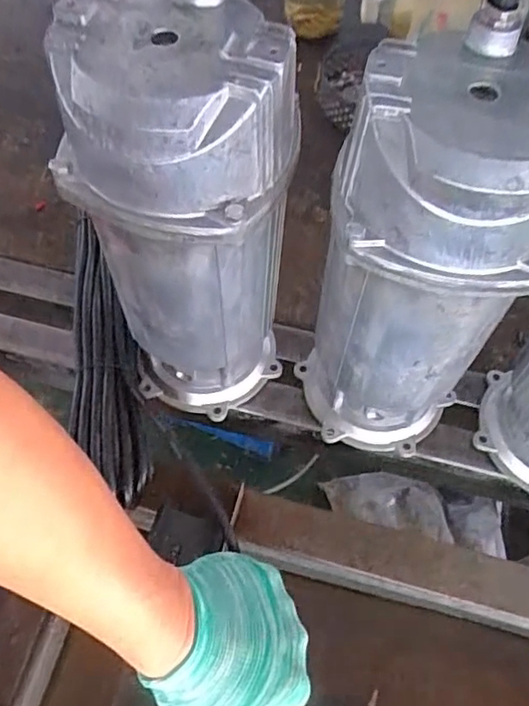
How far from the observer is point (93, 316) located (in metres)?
0.47

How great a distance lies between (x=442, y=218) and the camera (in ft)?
0.91

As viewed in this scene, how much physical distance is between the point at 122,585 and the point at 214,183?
210 mm

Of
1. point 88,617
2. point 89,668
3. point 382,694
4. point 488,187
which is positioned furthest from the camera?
point 382,694

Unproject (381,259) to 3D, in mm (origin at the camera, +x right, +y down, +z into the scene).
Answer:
(61, -49, 307)

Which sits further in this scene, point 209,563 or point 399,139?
point 209,563

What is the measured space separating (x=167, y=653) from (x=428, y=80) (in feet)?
1.11

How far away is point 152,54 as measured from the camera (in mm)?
291

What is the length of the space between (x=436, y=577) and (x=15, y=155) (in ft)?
2.10

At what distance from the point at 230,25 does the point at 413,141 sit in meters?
0.12

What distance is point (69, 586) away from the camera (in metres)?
0.28

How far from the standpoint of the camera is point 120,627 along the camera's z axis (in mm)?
312

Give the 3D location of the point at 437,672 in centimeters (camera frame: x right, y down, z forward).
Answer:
(15.9, 29.5, 52.3)

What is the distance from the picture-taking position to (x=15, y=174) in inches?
26.98

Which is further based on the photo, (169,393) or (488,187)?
(169,393)

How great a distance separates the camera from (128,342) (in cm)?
47.1

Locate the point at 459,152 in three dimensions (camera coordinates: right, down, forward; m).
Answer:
(0.086, -0.088, 0.261)

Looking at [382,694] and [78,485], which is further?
[382,694]

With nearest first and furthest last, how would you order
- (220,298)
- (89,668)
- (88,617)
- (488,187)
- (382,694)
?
(488,187) → (88,617) → (220,298) → (89,668) → (382,694)

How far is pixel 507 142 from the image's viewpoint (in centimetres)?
27.0

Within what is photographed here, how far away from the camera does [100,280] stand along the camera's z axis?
1.451 ft

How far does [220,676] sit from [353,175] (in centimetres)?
30.0

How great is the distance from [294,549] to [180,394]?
0.16 metres
